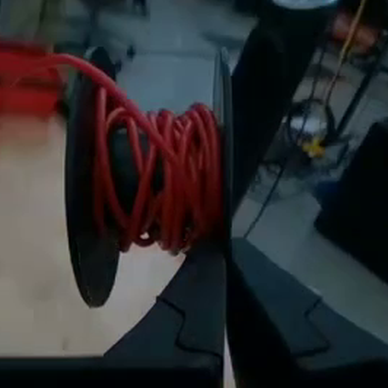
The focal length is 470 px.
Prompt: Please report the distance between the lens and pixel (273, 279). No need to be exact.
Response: 8 centimeters

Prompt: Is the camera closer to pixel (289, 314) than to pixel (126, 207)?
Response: yes

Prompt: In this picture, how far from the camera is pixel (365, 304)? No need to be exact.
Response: 188 centimeters

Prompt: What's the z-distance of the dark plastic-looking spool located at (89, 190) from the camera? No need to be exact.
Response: 11 centimeters

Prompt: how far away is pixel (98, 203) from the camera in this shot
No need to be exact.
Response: 11 centimeters

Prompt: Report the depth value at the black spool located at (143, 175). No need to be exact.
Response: 11 centimeters

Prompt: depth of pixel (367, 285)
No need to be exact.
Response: 199 centimeters

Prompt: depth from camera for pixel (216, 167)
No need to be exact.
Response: 11 centimeters

